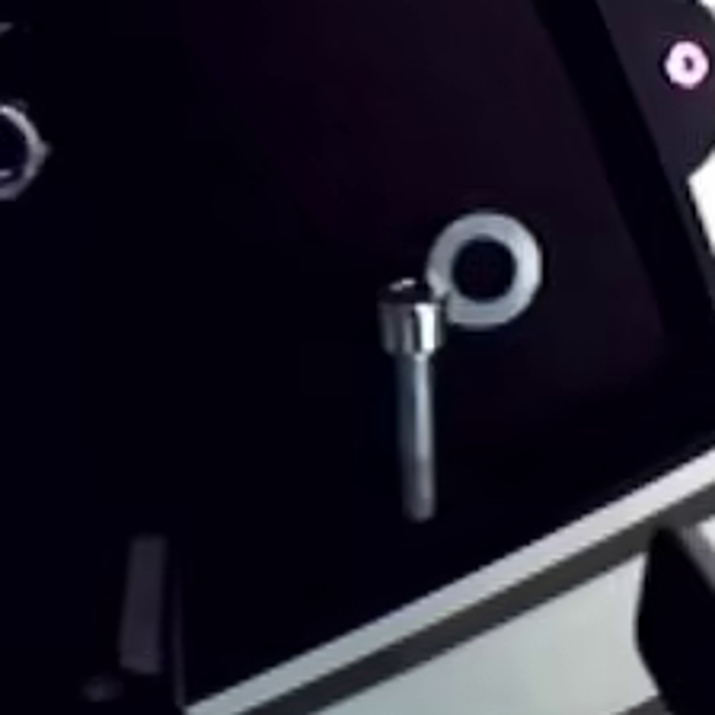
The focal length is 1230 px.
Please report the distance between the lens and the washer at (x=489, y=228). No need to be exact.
9 inches.
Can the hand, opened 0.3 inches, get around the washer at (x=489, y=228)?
no
